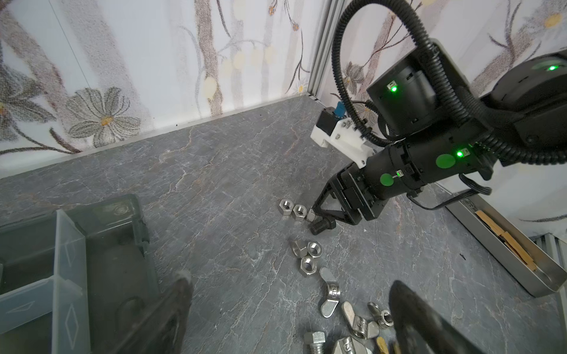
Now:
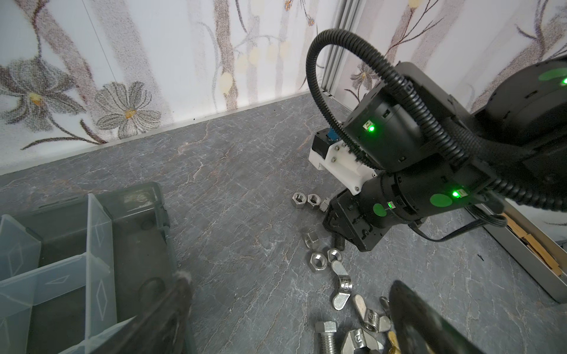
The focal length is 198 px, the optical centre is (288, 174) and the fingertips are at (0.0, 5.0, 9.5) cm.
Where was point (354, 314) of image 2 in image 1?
[343, 321]
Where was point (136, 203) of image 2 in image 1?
[112, 217]
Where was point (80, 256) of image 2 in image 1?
[47, 280]
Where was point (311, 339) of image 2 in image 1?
[300, 351]
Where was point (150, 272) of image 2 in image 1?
[128, 291]
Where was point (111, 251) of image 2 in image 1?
[84, 270]
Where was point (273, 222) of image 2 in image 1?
[260, 230]
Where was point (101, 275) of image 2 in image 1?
[71, 299]
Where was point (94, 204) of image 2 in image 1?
[63, 221]
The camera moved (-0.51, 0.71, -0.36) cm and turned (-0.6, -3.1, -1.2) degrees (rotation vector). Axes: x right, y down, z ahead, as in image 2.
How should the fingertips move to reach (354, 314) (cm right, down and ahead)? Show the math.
Match in image 1: (343, 321)
Lens distortion: small
With the camera's turn undone = (343, 321) rotated by (0.6, 3.1, 1.2) degrees = (351, 321)
Shift in y = 321 − 314 = 7 px, too small to triangulate
Depth by eye ≈ 25.1 cm
Right of the camera ≈ 8.4 cm
Down from the camera ≈ 16.6 cm
Offset = (right, down, depth) − fingertips = (8.4, 16.6, 25.1) − (0.0, 5.0, 9.5) = (8.4, 11.6, 15.6) cm
Would closing now pinch that exact spot? no
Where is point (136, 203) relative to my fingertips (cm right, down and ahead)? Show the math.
Match in image 1: (112, 217)
Lens distortion: small
With the camera's turn undone = (112, 217) rotated by (0.6, 3.1, 1.2) degrees = (130, 210)
Shift in y = 210 − 203 = 7 px, too small to triangulate
Depth by eye ≈ 26.2 cm
Right of the camera ≈ -20.2 cm
Down from the camera ≈ 3.6 cm
Offset = (right, down, depth) − fingertips = (-20.2, 3.6, 26.2) − (0.0, 5.0, 9.5) = (-20.2, -1.4, 16.7) cm
Would closing now pinch that exact spot? no
